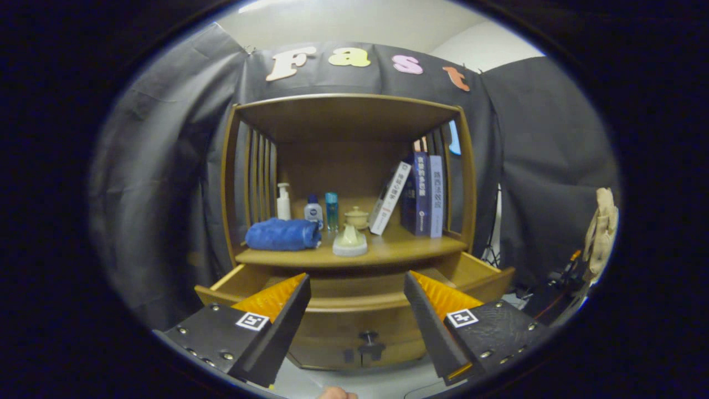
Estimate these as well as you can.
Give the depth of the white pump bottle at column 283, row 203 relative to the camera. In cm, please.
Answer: 56.9 cm
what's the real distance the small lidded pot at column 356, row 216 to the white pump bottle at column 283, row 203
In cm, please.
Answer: 24.9 cm
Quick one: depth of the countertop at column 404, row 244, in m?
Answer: 0.431 m
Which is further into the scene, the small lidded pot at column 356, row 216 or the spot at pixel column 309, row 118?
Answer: the small lidded pot at column 356, row 216
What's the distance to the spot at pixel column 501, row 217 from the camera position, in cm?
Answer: 95.4 cm
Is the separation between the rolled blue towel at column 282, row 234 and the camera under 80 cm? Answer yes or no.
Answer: yes
